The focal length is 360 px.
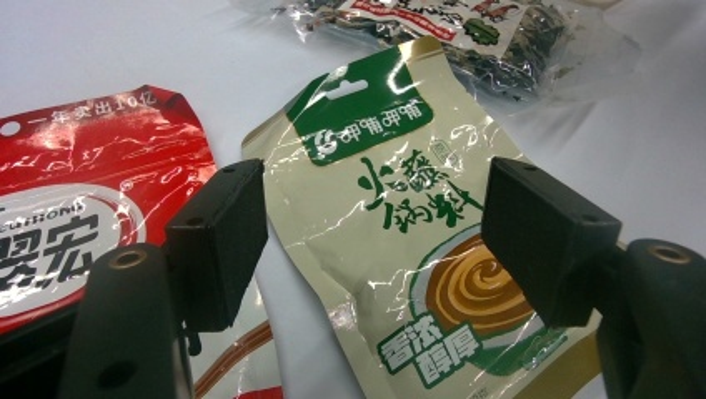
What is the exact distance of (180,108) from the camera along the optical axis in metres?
0.179

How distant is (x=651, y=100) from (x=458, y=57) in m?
0.144

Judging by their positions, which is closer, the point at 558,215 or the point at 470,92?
the point at 558,215

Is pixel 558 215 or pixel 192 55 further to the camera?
pixel 192 55

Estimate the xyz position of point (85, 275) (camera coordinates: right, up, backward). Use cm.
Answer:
(-10.4, -2.9, -14.0)

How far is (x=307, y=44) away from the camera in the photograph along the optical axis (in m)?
0.250

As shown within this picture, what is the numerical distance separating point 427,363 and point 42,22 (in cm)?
31.5

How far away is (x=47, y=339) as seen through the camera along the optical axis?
6.1 centimetres

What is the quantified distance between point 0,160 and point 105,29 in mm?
132

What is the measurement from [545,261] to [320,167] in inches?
4.56

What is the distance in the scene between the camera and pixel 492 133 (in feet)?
0.637

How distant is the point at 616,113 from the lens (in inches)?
9.27

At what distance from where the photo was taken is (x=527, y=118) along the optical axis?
0.222 metres

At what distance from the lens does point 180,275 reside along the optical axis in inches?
2.88

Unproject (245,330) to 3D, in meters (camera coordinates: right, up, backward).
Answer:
(-0.039, -0.047, -0.131)

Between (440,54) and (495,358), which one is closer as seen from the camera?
(495,358)

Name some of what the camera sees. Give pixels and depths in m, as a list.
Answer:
- beige sauce packet [400, 216]: 0.163 m

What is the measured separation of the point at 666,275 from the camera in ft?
0.206
